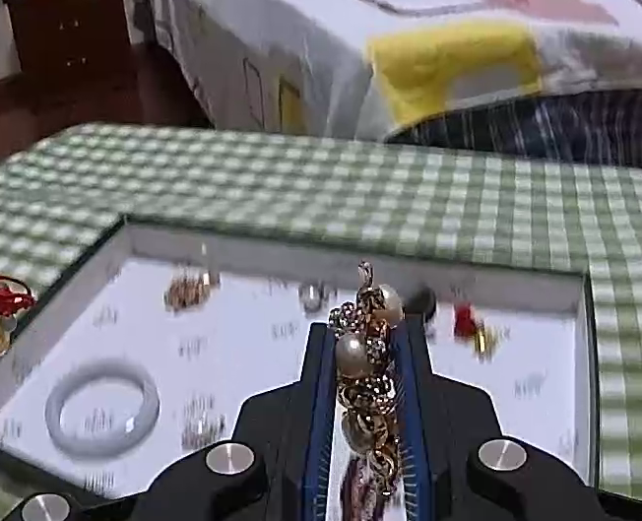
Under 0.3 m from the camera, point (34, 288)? No
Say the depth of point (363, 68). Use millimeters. 616 mm
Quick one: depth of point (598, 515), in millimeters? 65 mm
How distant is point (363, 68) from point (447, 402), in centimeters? 56.9 cm
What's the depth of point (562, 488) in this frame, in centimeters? 7.0 cm
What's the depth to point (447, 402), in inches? 3.7 in
